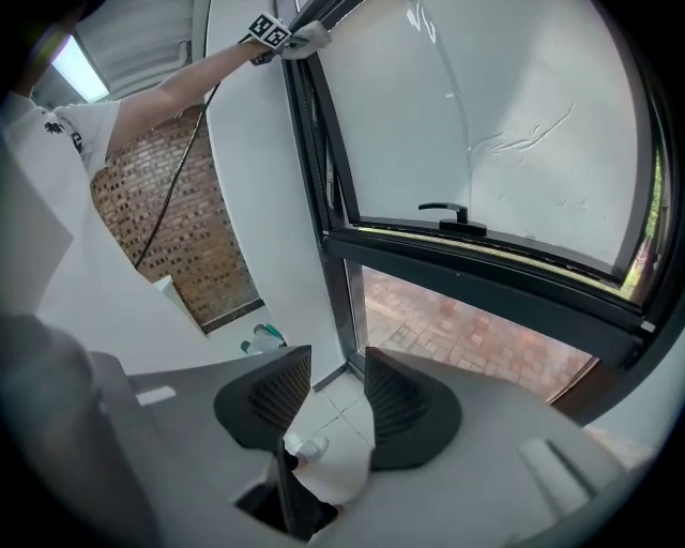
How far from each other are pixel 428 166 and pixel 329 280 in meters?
0.519

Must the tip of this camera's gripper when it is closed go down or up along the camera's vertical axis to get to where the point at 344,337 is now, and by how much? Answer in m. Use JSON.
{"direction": "down", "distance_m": 0.316}

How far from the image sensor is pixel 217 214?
4.054 ft

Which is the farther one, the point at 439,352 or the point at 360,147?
the point at 439,352

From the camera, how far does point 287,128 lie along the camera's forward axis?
40.9 cm

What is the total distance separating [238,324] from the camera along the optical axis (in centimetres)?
147.7

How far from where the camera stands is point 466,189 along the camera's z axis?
0.904 feet

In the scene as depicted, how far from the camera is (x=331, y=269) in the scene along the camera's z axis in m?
0.649

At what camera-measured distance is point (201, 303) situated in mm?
1321

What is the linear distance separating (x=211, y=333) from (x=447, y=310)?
239.3cm

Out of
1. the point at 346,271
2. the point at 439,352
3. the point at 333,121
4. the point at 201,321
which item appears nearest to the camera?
the point at 333,121

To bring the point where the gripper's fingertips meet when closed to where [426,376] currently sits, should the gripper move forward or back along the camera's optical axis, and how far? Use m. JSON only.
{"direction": "back", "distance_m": 0.048}

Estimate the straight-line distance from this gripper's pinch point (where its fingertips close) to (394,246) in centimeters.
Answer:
29.8

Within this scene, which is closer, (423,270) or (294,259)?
(423,270)

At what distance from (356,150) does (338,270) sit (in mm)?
446

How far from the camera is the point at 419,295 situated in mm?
1572

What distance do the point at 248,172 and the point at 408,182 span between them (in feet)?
1.470

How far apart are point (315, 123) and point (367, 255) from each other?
1.452 ft

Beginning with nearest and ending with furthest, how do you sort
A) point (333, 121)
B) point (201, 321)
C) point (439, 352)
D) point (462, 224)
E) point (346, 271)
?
point (462, 224) → point (333, 121) → point (346, 271) → point (439, 352) → point (201, 321)

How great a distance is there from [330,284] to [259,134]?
1.934 ft

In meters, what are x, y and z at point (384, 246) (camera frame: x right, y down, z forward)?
(0.108, -0.055, 0.377)

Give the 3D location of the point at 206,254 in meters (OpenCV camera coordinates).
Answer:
(-1.246, -0.142, 1.253)

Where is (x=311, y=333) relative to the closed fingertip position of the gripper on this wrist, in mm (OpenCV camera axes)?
(-122, 243, 605)

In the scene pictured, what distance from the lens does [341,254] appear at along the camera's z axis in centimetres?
53.1

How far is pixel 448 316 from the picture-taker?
1.252 m

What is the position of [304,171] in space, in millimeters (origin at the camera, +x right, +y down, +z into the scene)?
(-113, -313, 466)
